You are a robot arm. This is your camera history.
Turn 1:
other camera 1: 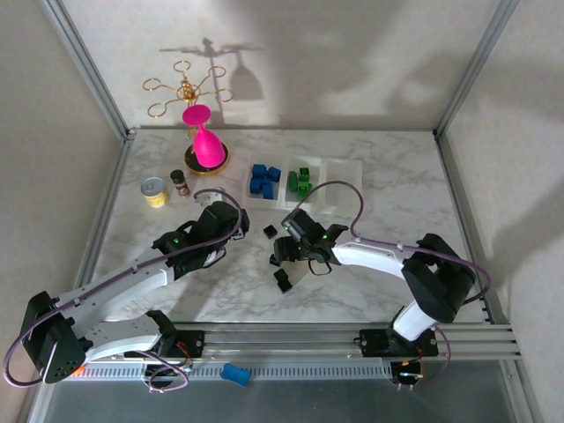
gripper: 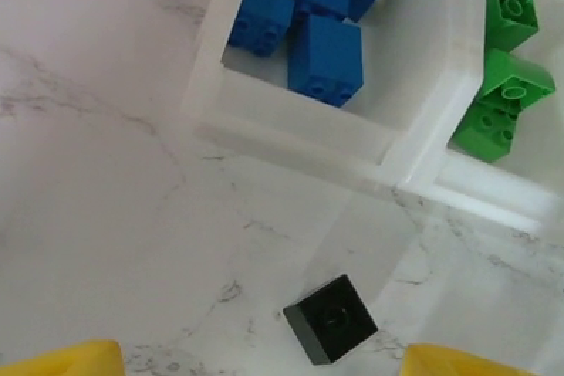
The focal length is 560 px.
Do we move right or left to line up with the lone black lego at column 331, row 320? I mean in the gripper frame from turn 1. right
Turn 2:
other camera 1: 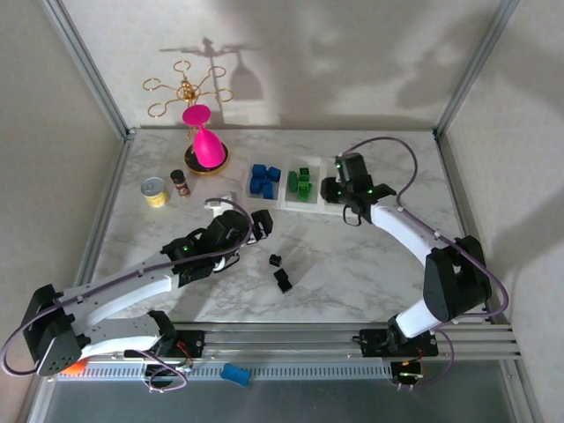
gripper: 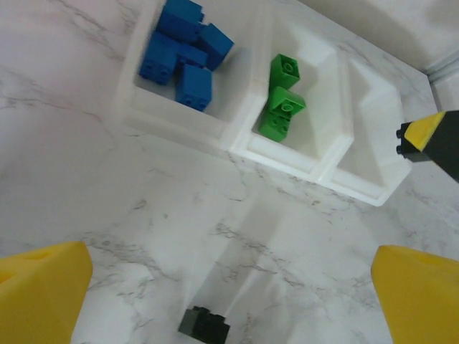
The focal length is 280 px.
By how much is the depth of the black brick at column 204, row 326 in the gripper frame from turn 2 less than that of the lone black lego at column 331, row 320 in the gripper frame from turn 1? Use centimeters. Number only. 4.0
